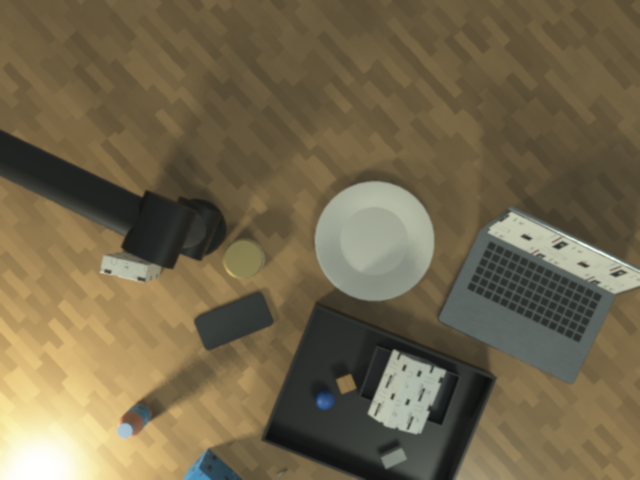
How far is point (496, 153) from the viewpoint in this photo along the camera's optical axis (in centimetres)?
191.4

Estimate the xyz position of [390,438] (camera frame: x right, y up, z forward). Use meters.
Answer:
(0.150, -0.422, 1.925)

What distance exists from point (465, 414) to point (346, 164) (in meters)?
0.587

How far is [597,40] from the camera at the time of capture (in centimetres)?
190.9

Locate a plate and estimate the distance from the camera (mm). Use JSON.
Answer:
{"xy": [374, 241], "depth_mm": 1914}

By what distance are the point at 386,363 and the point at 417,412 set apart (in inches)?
5.00

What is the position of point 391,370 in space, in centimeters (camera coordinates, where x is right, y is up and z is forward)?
(14.6, -26.7, 185.4)

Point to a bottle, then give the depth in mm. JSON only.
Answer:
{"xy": [134, 420], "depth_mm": 1804}

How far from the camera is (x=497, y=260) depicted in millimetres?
1906

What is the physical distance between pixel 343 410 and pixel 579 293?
0.556m

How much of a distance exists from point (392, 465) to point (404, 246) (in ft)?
1.510

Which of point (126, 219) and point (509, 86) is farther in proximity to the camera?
point (509, 86)

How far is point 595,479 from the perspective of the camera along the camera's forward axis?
75.97 inches

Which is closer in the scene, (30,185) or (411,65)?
(30,185)

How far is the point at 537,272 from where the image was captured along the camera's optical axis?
1.907 meters

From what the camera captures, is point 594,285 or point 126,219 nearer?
point 126,219

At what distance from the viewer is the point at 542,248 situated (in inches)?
72.34

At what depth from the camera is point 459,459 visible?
1866 millimetres

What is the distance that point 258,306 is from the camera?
1.913 meters
